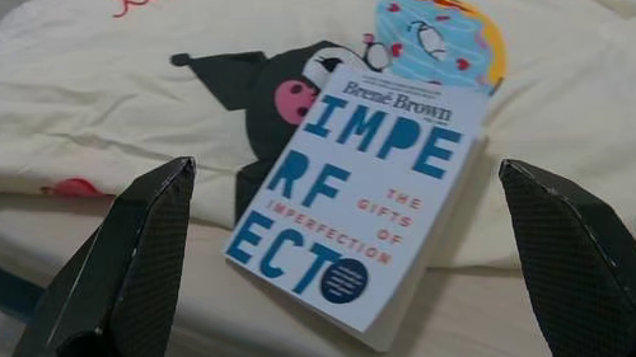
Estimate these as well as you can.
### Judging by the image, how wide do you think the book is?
13.9 cm

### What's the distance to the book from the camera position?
38.2 cm

